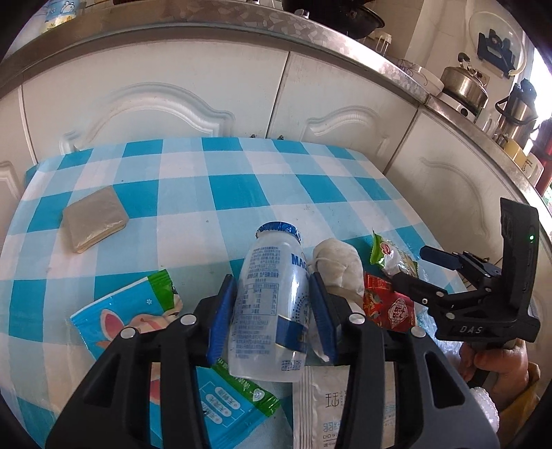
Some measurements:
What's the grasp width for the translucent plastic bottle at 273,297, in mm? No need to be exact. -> 34
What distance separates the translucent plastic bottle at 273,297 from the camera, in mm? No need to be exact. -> 89
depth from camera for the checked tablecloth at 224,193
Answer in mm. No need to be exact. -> 214
